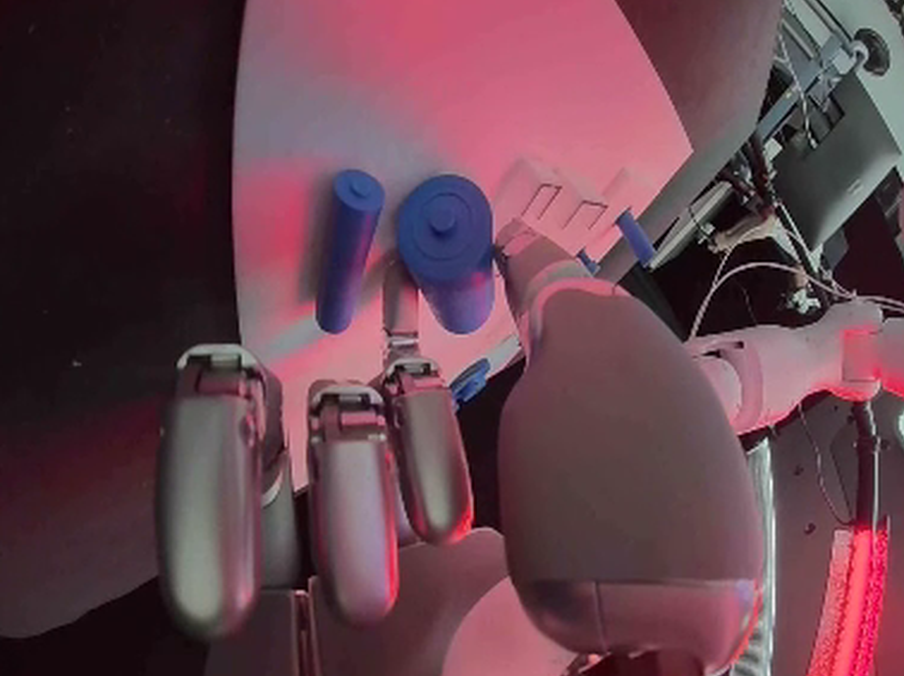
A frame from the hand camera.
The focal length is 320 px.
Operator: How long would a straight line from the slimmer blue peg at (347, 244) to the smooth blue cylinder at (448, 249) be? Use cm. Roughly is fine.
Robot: Around 4 cm.
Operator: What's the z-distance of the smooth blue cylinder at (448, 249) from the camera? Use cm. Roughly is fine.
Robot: Around 11 cm.
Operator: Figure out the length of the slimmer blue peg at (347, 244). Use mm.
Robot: Around 50 mm.
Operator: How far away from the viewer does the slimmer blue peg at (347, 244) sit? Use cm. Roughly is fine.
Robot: Around 8 cm.
